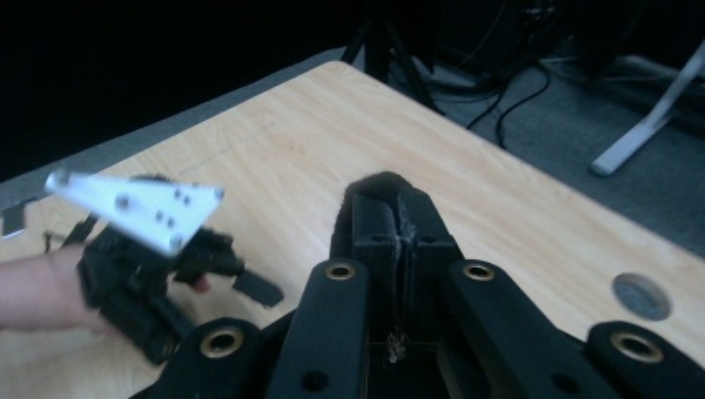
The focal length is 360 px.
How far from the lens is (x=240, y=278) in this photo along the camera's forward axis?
0.995ft

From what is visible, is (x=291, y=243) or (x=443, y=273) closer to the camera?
(x=443, y=273)

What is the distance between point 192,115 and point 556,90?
153.6 cm

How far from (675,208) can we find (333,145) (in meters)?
1.256

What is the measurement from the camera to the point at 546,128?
1428 mm

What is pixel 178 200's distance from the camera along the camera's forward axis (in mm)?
218

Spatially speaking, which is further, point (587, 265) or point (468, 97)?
point (468, 97)

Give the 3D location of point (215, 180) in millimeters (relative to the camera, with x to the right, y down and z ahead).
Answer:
(-175, -24, 462)

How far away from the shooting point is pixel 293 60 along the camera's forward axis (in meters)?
1.502

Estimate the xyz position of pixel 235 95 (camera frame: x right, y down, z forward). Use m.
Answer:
(-0.461, -0.409, 1.426)

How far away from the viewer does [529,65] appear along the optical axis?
1.725m

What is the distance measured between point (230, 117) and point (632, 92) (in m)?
1.751

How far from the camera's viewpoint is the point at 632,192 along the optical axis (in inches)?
47.38

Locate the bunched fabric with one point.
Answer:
(378,183)

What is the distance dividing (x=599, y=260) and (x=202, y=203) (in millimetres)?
386

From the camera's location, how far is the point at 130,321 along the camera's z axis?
8.83 inches

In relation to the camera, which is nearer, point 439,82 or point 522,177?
point 522,177

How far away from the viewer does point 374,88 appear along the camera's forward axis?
587 millimetres
